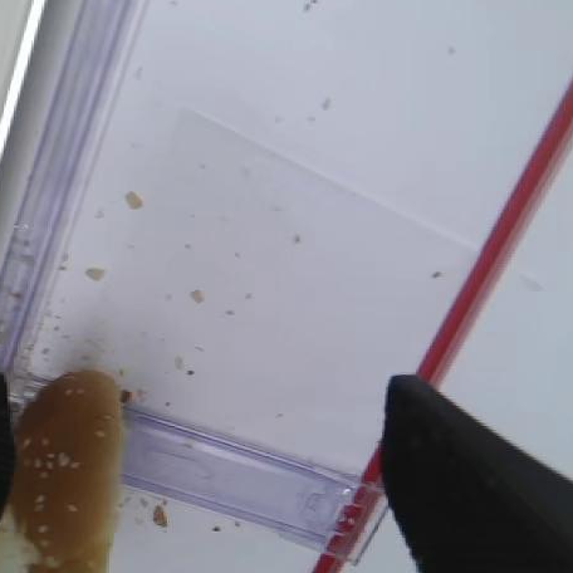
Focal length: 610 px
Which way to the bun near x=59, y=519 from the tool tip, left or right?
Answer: left
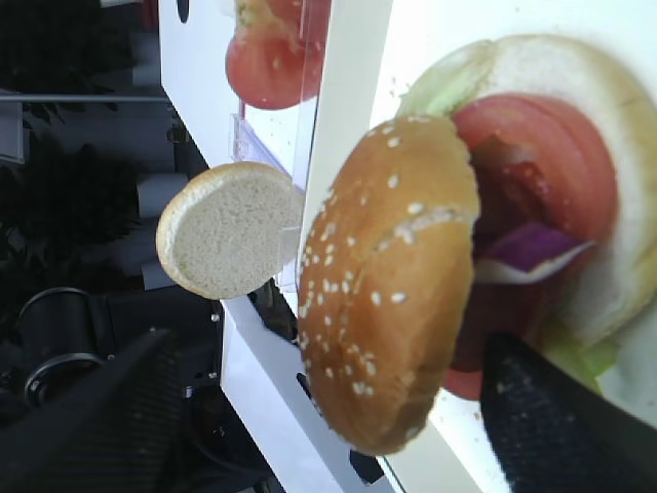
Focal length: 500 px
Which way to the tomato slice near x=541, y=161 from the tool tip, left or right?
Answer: right
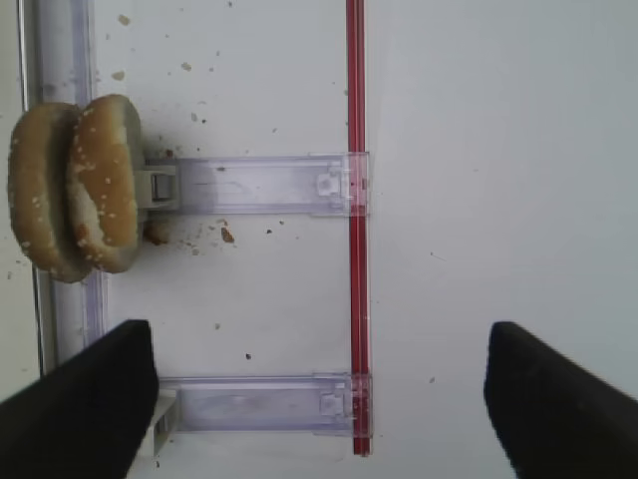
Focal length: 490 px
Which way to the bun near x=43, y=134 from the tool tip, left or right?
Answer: left
